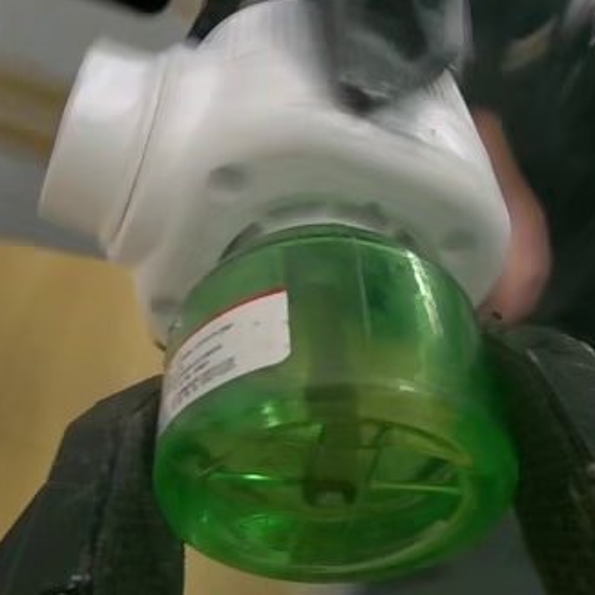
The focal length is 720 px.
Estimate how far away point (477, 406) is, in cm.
7.7
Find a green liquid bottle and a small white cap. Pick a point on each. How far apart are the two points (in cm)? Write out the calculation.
Green liquid bottle: at (334, 448), depth ≈ 7.8 cm
Small white cap: at (108, 119), depth ≈ 9.7 cm
Gap across the image ≈ 5.1 cm
Depth gap = 9.7 − 7.8 = 1.9 cm
Straight-line distance = √(gap across the image² + depth gap²) = √(5.1² + 1.9²) = 5.4 cm
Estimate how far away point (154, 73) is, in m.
0.10
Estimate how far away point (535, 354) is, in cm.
8.3
